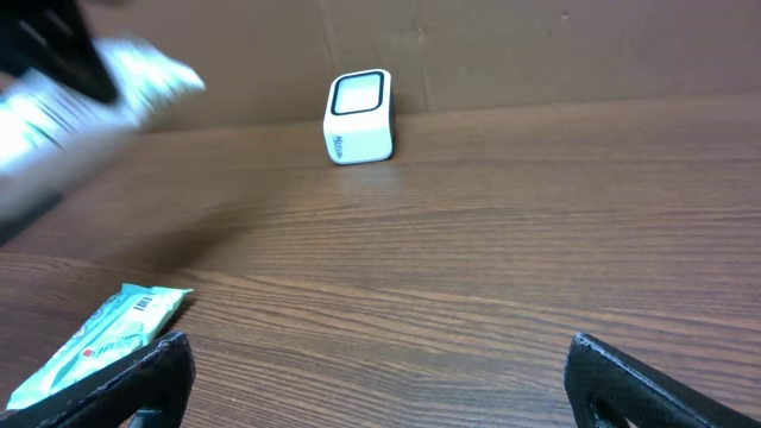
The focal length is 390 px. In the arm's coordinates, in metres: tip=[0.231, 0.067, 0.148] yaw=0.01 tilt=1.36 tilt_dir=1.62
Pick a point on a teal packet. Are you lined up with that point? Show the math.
Teal packet: pixel (123, 326)
Spot straight below the gripper: below the image
Offset right in the image: about -0.251 m
Offset up in the image: about 0.148 m
Image right, in the arm's axes = (cos(yaw), sin(yaw)) = (cos(0.01), sin(0.01)) = (1.000, 0.010)
Image up, in the arm's axes = (-sin(yaw), cos(yaw)) = (-0.010, 1.000)
Move = offset right * image right + offset up * image up = -0.251 * (1.000, 0.010) + 0.148 * (-0.010, 1.000) = (-0.252, 0.145) m
Target = tip + move = (0.231, 0.067) + (-0.252, 0.145) = (-0.021, 0.212) m
Length of the move = sqrt((-0.252)^2 + 0.145^2) = 0.291 m
Lined up (within 0.02 m)? 0.291 >= 0.02, so no
